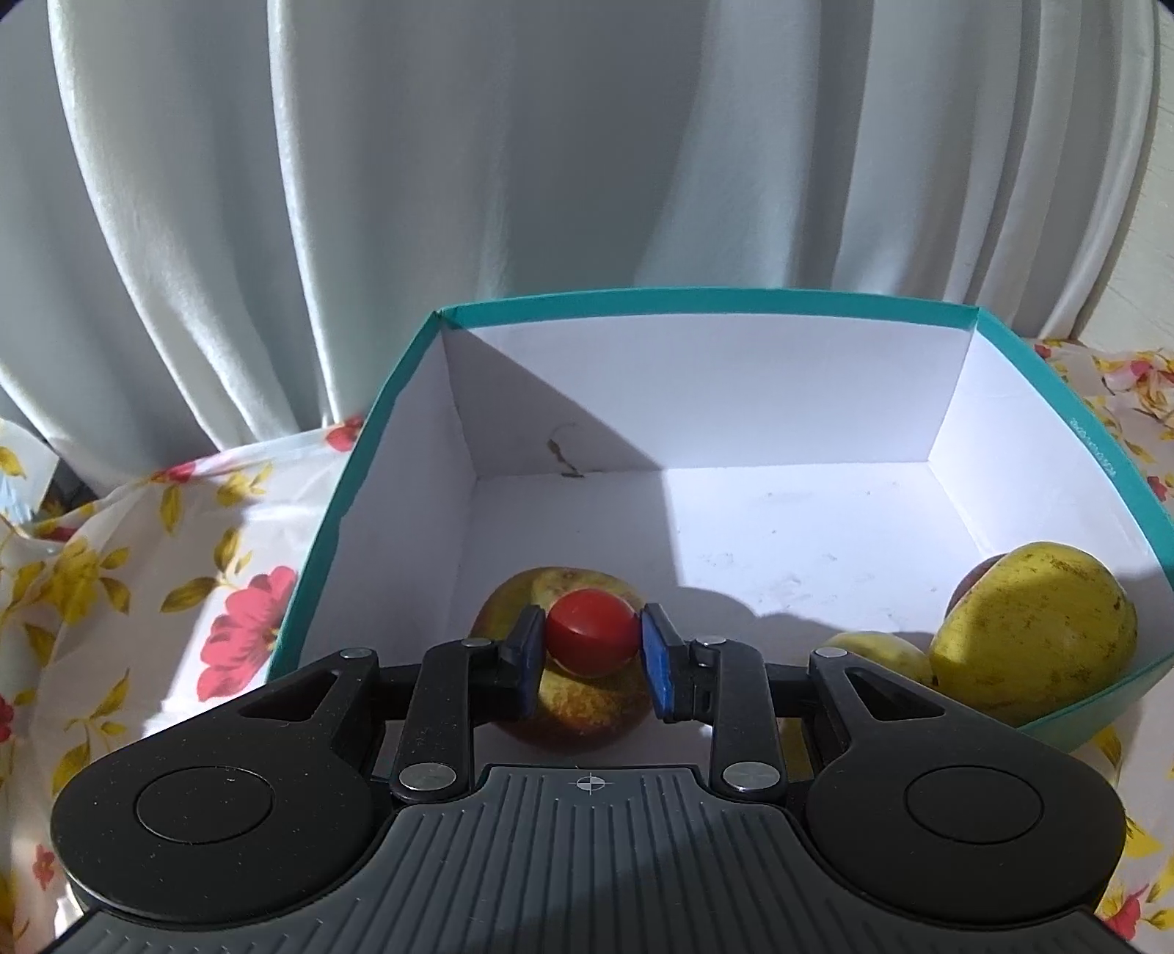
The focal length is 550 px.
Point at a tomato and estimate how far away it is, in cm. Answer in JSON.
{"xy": [593, 630], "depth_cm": 13.4}
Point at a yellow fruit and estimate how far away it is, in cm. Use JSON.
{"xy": [1045, 630], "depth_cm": 10.0}
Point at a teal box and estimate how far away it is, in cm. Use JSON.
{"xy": [792, 468], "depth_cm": 30.2}
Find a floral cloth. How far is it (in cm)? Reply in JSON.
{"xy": [144, 604], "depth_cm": 25.3}
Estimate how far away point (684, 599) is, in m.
0.245
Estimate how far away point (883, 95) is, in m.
0.245
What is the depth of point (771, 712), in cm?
7.6
